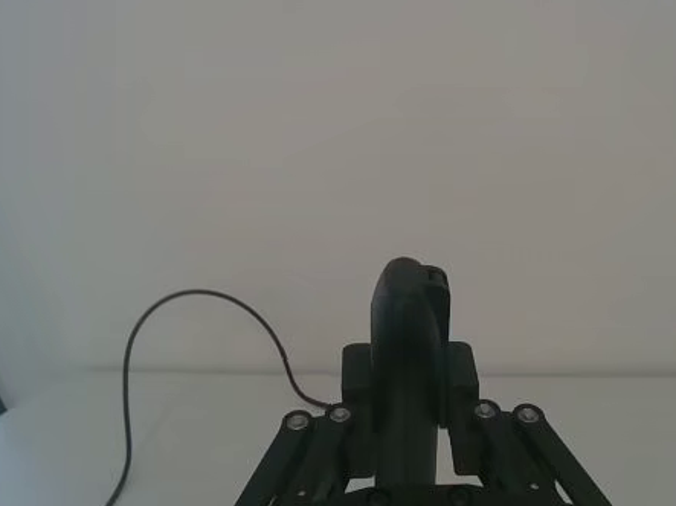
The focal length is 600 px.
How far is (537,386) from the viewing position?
554 millimetres

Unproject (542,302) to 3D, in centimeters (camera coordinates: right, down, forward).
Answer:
(18.8, 4.6, 54.0)

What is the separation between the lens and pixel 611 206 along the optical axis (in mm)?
474

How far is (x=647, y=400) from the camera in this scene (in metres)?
0.491

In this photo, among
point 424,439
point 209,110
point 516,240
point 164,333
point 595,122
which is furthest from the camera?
point 164,333

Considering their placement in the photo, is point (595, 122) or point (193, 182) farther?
point (193, 182)

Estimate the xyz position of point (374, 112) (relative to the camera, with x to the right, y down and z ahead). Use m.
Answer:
(0.032, -0.121, 0.510)

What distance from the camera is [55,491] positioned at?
62.2cm

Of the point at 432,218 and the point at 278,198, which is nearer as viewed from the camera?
the point at 432,218

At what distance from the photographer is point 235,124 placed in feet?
1.869

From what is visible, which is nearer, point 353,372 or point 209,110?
point 353,372

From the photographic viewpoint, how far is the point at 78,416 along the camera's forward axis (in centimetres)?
73.3

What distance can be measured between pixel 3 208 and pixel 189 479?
410 mm

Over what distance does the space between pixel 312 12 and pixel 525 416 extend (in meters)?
0.423

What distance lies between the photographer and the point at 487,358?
593mm

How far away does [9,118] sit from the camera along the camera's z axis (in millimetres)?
671

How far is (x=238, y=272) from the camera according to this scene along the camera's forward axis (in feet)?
2.170

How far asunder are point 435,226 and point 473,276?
61mm

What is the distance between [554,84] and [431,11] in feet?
0.362

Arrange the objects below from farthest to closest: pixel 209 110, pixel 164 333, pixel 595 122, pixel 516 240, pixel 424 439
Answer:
pixel 164 333
pixel 209 110
pixel 516 240
pixel 595 122
pixel 424 439

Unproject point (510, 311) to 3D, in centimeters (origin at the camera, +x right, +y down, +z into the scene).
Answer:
(16.3, 5.5, 55.8)

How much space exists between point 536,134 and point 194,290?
1.372 feet

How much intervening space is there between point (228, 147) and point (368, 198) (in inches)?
5.78
